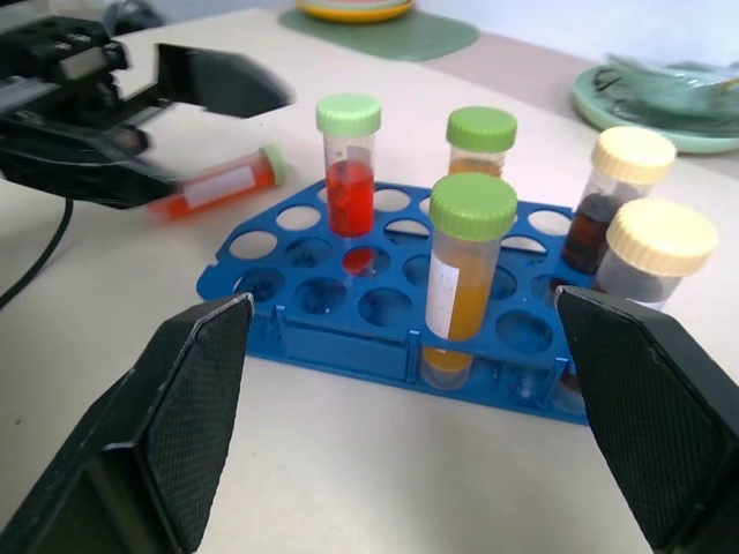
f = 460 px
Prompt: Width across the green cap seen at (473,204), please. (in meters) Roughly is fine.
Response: Approx. 0.03 meters.

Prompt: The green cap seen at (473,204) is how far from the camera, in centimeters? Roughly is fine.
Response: Approx. 17 centimeters.

